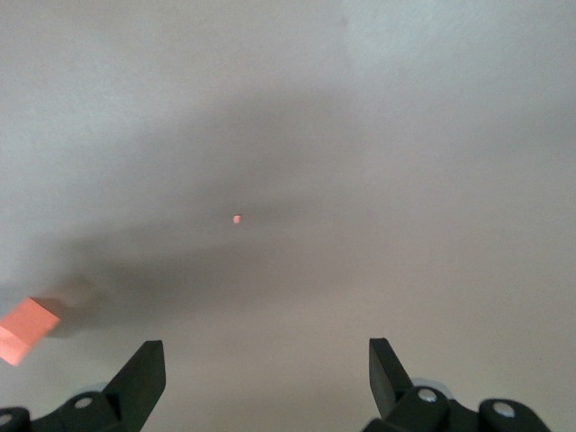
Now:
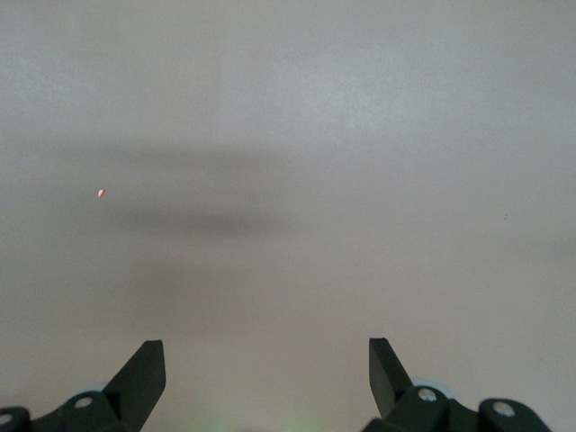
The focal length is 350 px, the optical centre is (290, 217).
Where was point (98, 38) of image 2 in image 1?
[183, 38]
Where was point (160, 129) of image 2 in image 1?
[285, 125]
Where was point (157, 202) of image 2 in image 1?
[301, 212]
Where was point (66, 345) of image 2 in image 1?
[242, 380]
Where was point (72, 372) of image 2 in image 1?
[255, 403]
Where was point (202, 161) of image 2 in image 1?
[346, 148]
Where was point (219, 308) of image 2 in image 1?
[400, 312]
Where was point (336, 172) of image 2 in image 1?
[532, 107]
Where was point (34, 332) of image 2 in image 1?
[209, 373]
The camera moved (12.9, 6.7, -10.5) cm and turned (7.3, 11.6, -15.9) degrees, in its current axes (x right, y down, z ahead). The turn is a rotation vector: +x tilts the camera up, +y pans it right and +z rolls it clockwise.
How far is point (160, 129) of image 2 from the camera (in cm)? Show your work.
Same point in image 1: (285, 125)
Lens distortion: small
Without the rotation = (285, 125) rotated by (-7.3, -11.6, 15.9) degrees = (234, 162)
Disparity in x = 234 - 160 = 74 px
Pixels from centre = 234 - 290 = -56 px
Depth = (focal length * move right - pixels from centre * move ahead) / disparity = (350 * 12.9 - (-56) * (-10.5)) / 74 = (4515 - 588) / 74 = 3927 / 74 = 53.1 cm
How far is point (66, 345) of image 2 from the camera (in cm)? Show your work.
Same point in image 1: (242, 380)
Lens distortion: small
Without the rotation = (242, 380) rotated by (-7.3, -11.6, 15.9) degrees = (104, 418)
Disparity in y = 418 - 345 = 73 px
Pixels from centre = 418 - 217 = 201 px
Depth = (focal length * move down - pixels from centre * move ahead) / disparity = (350 * 6.7 - 201 * (-10.5)) / 73 = (2345 - (-2110.5)) / 73 = 4455.5 / 73 = 61.0 cm
